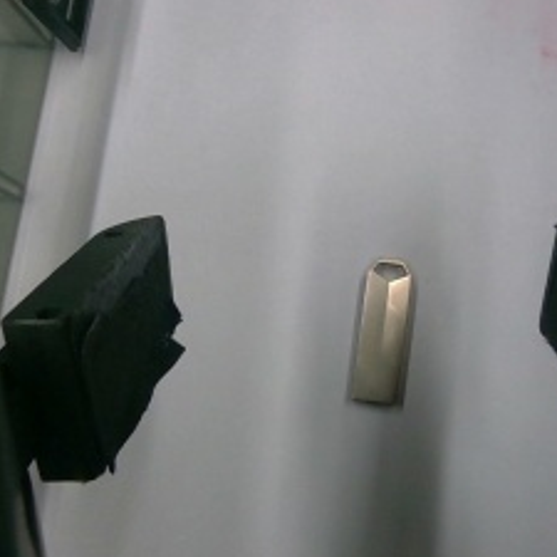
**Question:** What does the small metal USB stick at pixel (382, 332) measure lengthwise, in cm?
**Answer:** 3.8 centimeters

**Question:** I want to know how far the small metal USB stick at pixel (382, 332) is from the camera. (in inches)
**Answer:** 5.7 inches

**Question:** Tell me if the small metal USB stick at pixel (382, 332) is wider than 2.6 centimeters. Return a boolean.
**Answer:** False

